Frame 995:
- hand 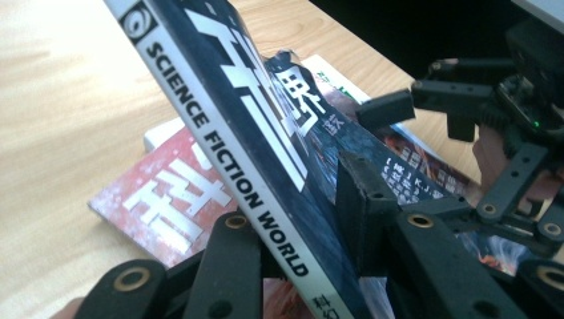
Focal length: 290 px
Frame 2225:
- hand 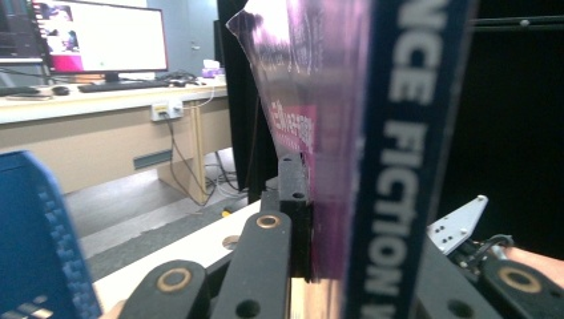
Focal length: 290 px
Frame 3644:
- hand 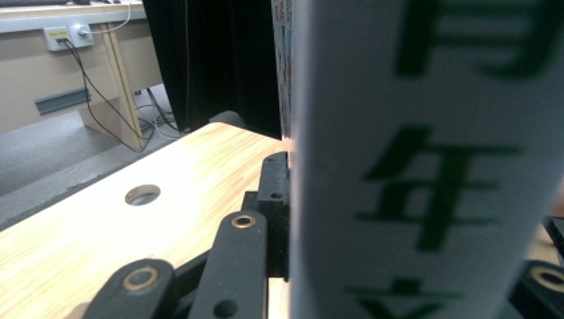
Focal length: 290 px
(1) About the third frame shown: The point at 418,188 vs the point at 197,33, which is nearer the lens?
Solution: point at 418,188
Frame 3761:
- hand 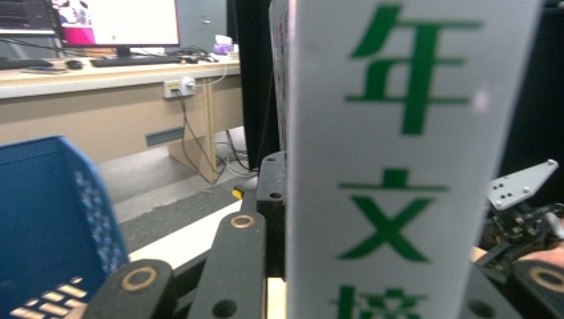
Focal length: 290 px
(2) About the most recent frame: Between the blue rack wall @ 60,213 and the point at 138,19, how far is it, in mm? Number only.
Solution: 1670
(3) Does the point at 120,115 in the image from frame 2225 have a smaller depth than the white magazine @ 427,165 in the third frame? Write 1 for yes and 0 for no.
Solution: 0
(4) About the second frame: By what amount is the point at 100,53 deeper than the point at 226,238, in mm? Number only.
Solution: 960
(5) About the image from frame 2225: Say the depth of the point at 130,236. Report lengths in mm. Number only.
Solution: 1528
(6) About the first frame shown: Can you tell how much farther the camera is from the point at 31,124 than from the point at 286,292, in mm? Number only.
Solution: 36
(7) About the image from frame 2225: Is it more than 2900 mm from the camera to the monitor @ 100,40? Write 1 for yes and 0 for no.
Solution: 0
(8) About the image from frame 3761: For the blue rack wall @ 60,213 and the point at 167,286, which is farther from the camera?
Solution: blue rack wall @ 60,213
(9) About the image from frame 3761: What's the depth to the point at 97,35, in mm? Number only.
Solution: 1473
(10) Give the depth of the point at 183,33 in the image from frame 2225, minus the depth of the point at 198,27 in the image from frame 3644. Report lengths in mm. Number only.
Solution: 2756
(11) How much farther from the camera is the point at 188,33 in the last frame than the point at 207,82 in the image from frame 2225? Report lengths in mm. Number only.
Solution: 2335
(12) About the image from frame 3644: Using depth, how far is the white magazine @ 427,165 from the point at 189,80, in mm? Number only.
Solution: 1493
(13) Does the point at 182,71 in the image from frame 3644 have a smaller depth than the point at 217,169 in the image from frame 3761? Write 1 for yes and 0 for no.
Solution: 1
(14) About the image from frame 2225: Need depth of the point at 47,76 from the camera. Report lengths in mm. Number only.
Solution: 1440
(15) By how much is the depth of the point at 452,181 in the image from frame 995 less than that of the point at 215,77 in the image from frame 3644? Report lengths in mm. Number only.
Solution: 1324
